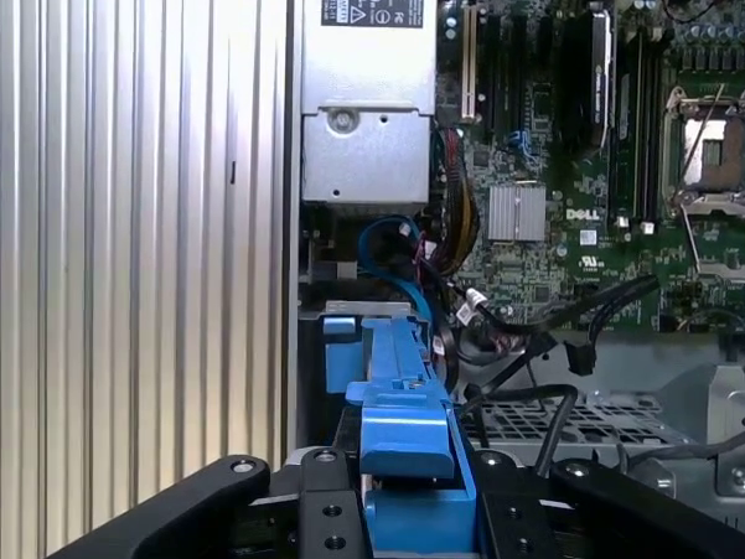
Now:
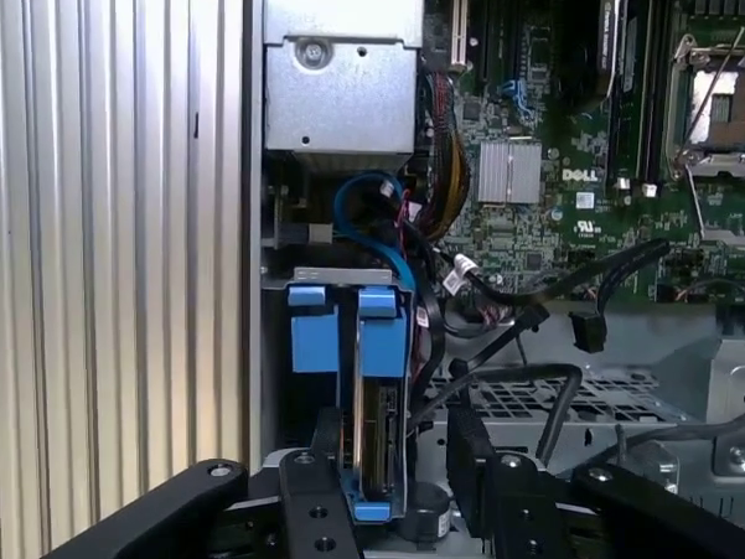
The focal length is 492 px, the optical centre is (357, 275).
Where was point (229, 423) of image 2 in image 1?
[260, 445]
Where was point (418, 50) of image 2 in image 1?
[431, 116]
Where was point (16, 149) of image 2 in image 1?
[75, 195]
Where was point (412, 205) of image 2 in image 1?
[428, 244]
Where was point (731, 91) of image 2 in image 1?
[721, 136]
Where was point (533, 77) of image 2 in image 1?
[537, 127]
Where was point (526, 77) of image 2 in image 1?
[530, 127]
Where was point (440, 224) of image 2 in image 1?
[453, 262]
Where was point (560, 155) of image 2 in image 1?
[564, 197]
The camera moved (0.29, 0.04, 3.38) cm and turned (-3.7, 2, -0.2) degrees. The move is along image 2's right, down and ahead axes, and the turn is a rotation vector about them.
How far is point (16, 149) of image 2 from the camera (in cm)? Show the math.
In image 1: (75, 195)
Lens distortion: small
Without the rotation = (75, 195) rotated by (3.7, -2, 0.2) degrees = (48, 159)
Parallax in x = 48 - 16 = 32 px
Pixels from centre = 48 - 357 = -309 px
Depth = (focal length × move right - pixels from centre × move ahead) / parallax = (492 × 0.29 - (-309) × 3.38) / 32 = (142.68 - (-1044.42)) / 32 = 1187.1 / 32 = 37.1 cm
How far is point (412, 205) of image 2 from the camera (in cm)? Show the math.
In image 1: (428, 244)
Lens distortion: small
Without the rotation = (428, 244) rotated by (3.7, -2, 0.2) degrees = (411, 212)
Parallax in y = 212 - 205 = 7 px, too small to triangulate
Estimated depth ≈ 31.6 cm
